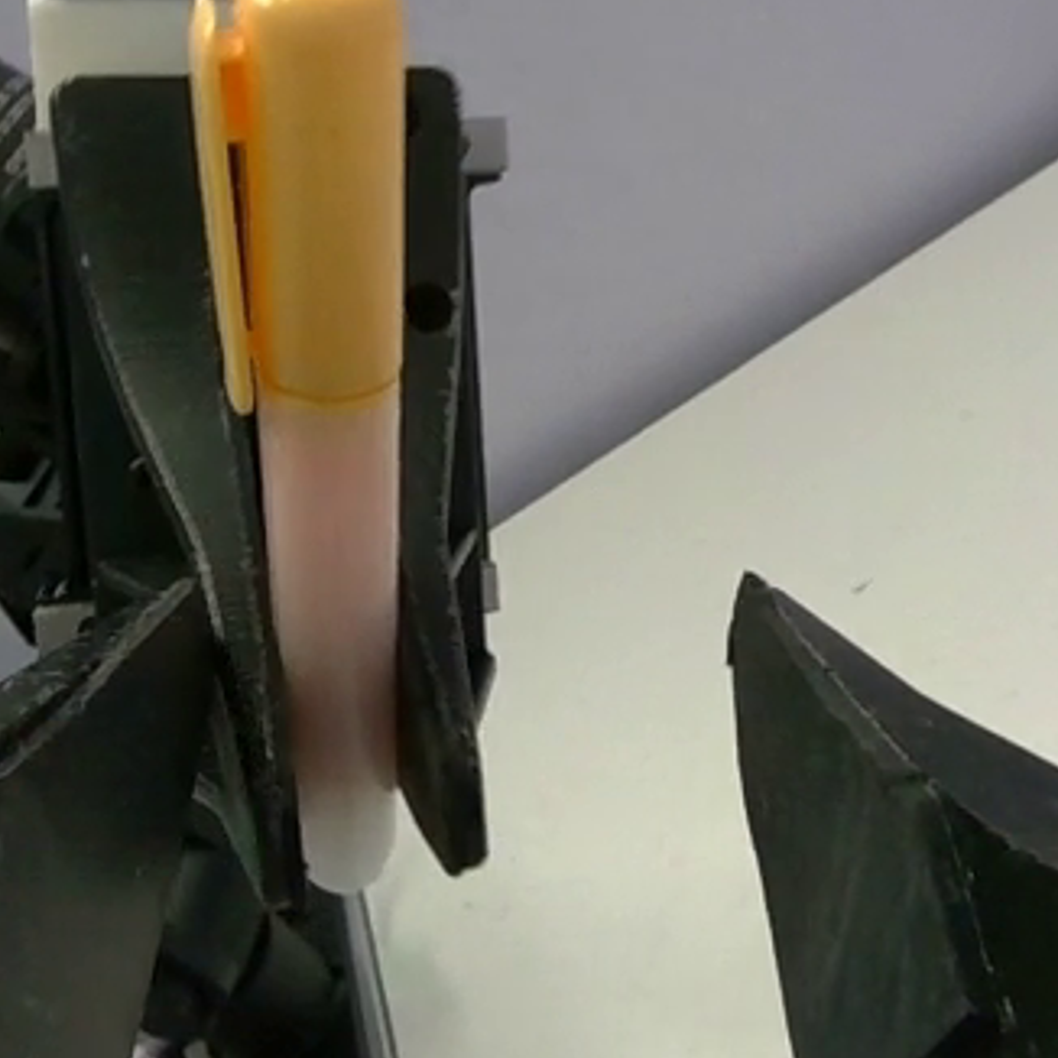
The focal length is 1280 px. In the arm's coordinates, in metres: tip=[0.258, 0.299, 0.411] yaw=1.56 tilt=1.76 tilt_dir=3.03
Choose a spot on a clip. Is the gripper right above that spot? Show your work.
Clip: at (215, 47)
Spot straight below the gripper: (466, 612)
Error right in the image ≈ 0.014 m, after correcting for the viewing angle (in raw pixels, the point is left of the landing spot)
Error up in the image ≈ 0.003 m
Image right, in the arm's axes = (cos(yaw), sin(yaw)) = (cos(1.56), sin(1.56)) = (0.011, 1.000)
Image up, in the arm's axes = (-sin(yaw), cos(yaw)) = (-1.000, 0.011)
Move = error right * image right + error up * image up = 0.014 * (0.011, 1.000) + 0.003 * (-1.000, 0.011) = (-0.003, 0.014) m
Goal = tip + move = (0.258, 0.299) + (-0.003, 0.014) = (0.255, 0.313) m
Distance to move = sqrt((-0.003)^2 + 0.014^2) = 0.014 m
Lined up (within 0.02 m)? 0.014 < 0.02, so yes
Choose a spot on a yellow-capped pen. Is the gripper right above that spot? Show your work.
Yellow-capped pen: at (303, 79)
Spot straight below the gripper: (466, 612)
Error right in the image ≈ 0.020 m, after correcting for the viewing angle (in raw pixels, the point is left of the landing spot)
Error up in the image ≈ -0.002 m
Image right, in the arm's axes = (cos(yaw), sin(yaw)) = (cos(1.56), sin(1.56)) = (0.011, 1.000)
Image up, in the arm's axes = (-sin(yaw), cos(yaw)) = (-1.000, 0.011)
Move = error right * image right + error up * image up = 0.020 * (0.011, 1.000) + (-0.002) * (-1.000, 0.011) = (0.002, 0.020) m
Goal = tip + move = (0.258, 0.299) + (0.002, 0.020) = (0.260, 0.319) m
Distance to move = sqrt(0.002^2 + 0.020^2) = 0.02010 m
Lined up (within 0.02 m)? 0.02010 >= 0.02, so no
